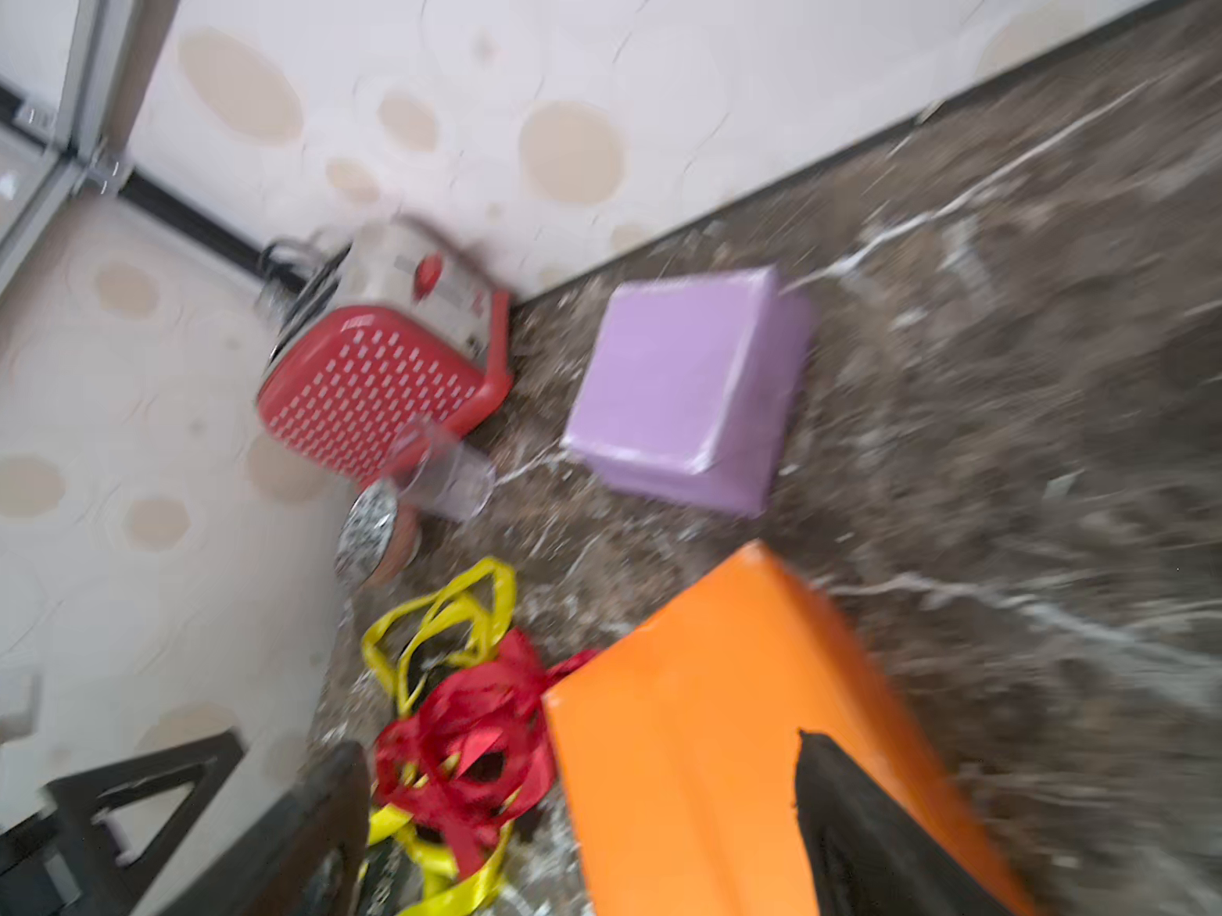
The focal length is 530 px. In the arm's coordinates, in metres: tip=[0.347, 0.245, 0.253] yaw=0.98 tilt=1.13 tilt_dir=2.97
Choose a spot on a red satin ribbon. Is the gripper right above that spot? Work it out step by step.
Red satin ribbon: pixel (477, 714)
Going straight down, the gripper lands at: (911, 778)
Offset right in the image ≈ -0.298 m
Offset up in the image ≈ 0.042 m
Image right, in the arm's axes = (cos(yaw), sin(yaw)) = (cos(0.98), sin(0.98)) = (0.557, 0.830)
Image up, in the arm's axes = (-sin(yaw), cos(yaw)) = (-0.830, 0.557)
Move = offset right × image right + offset up × image up = -0.298 × (0.557, 0.830) + 0.042 × (-0.830, 0.557) = (-0.201, -0.224) m
New position = tip + move = (0.347, 0.245) + (-0.201, -0.224) = (0.146, 0.021) m
Length of the move = √((-0.201)² + (-0.224)²) = 0.301 m
Lined up (within 0.02 m)? 0.301 ≥ 0.02, so no
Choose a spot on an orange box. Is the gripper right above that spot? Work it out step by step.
Orange box: pixel (675, 720)
Going straight down, the gripper lands at: (911, 778)
Offset right in the image ≈ -0.062 m
Offset up in the image ≈ 0.020 m
Image right, in the arm's axes = (cos(yaw), sin(yaw)) = (cos(0.98), sin(0.98)) = (0.557, 0.830)
Image up, in the arm's axes = (-sin(yaw), cos(yaw)) = (-0.830, 0.557)
Move = offset right × image right + offset up × image up = -0.062 × (0.557, 0.830) + 0.020 × (-0.830, 0.557) = (-0.051, -0.040) m
New position = tip + move = (0.347, 0.245) + (-0.051, -0.040) = (0.296, 0.205) m
Length of the move = √((-0.051)² + (-0.040)²) = 0.065 m
Lined up (within 0.02 m)? 0.065 ≥ 0.02, so no
